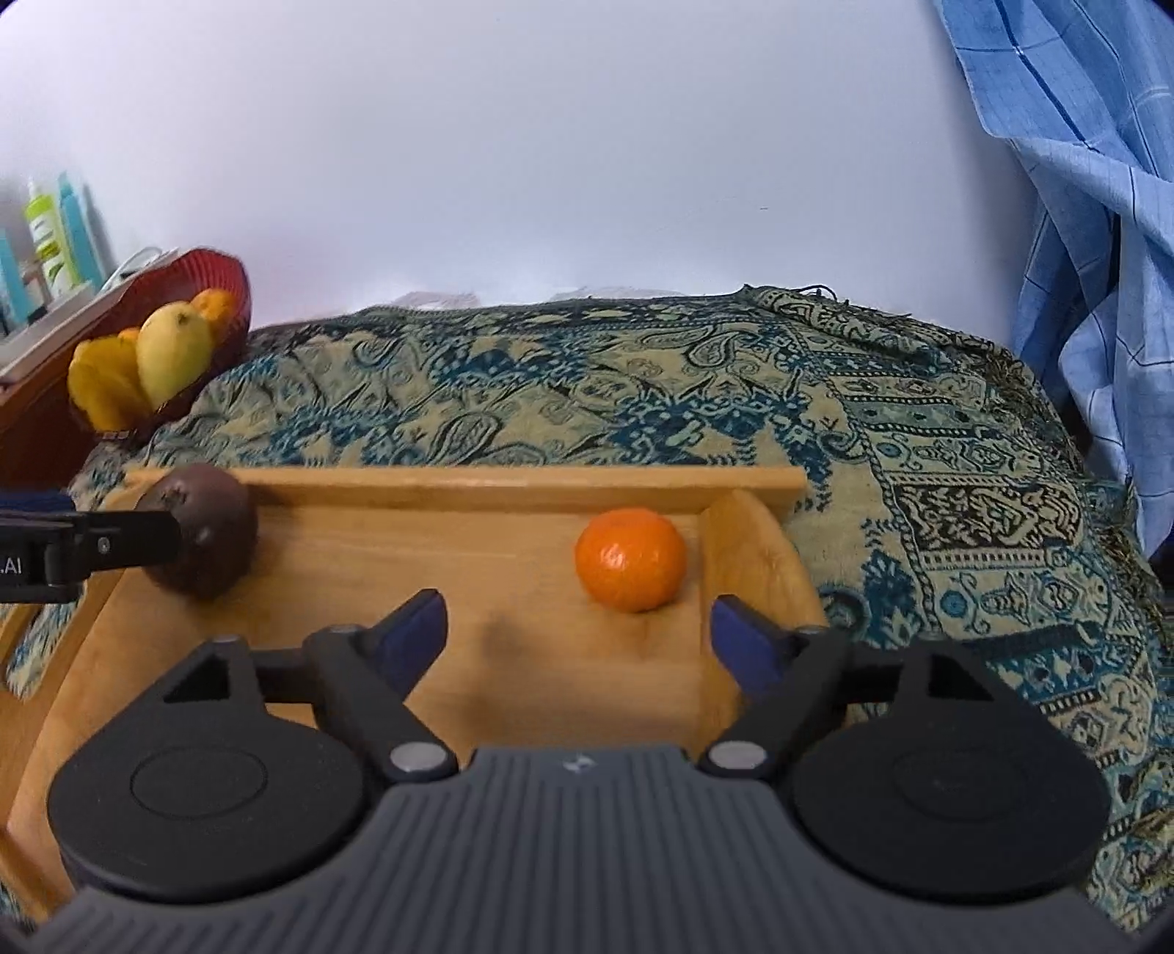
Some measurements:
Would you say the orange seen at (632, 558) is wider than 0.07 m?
no
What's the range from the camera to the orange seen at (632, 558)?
Its depth is about 17.2 cm.
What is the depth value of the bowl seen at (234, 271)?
Maybe 41.1 cm.
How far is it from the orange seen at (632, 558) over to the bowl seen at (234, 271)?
I get 46.7 cm.
